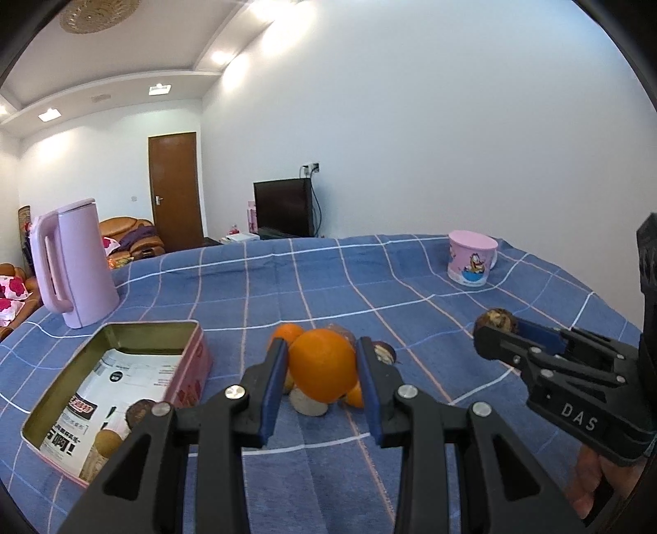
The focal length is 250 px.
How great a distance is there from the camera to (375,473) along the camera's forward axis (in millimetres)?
131

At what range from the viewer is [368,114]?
1209 millimetres

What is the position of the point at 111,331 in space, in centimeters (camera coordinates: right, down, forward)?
(-26.0, 6.3, 22.6)

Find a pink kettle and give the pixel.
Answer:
(71, 263)

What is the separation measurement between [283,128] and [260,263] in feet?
6.111

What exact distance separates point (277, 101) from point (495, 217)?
1.942 metres

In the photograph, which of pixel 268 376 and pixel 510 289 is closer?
pixel 268 376

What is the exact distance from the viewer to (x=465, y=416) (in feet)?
0.211

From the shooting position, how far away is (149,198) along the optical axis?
10.518 ft

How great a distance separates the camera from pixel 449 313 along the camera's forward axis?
31.3 centimetres

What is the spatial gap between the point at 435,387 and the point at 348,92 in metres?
1.651

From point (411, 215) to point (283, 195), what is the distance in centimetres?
99.2

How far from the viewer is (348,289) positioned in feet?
1.341

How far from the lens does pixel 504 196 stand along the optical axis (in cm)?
82.9

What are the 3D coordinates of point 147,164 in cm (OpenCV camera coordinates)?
(-280.6, -187.8, 301.0)

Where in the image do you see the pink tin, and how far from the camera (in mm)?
(122, 382), 193 mm

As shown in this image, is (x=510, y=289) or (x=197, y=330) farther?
(x=510, y=289)

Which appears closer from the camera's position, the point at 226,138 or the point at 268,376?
the point at 268,376

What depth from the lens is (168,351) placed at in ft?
0.811
